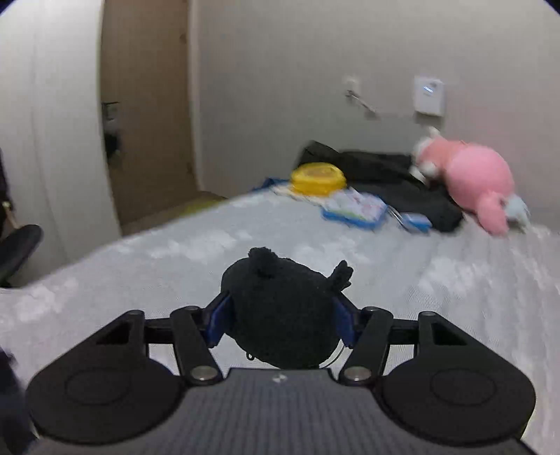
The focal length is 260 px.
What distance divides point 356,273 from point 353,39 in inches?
45.71

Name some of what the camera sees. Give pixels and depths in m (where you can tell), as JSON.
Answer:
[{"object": "yellow box", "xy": [319, 179], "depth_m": 0.771}, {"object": "black plush toy", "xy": [280, 308]}, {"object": "blue pouch", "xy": [354, 210], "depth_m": 0.616}, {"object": "pink plush", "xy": [473, 182], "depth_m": 0.620}]

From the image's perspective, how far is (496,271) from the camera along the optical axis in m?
0.421

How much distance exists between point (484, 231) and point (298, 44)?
129.4cm

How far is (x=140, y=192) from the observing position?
1813 mm

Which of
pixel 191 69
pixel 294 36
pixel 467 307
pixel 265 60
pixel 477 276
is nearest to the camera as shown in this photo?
pixel 467 307

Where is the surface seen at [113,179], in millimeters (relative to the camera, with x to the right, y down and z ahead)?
(-1216, -404, 1575)

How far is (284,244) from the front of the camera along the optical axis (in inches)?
21.48

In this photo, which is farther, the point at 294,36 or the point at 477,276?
the point at 294,36

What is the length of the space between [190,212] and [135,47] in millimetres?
1432

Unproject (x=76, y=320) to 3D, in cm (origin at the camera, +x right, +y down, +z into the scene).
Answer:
(-34.2, 14.2, 31.7)

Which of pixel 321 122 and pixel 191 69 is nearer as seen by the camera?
pixel 321 122

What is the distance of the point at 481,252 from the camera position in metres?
0.490

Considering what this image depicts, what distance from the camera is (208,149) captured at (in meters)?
2.061

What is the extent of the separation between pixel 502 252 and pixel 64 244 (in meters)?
1.903

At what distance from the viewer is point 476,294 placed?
37.0 cm

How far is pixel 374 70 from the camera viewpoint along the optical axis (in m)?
0.977

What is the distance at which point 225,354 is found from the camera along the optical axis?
301 mm
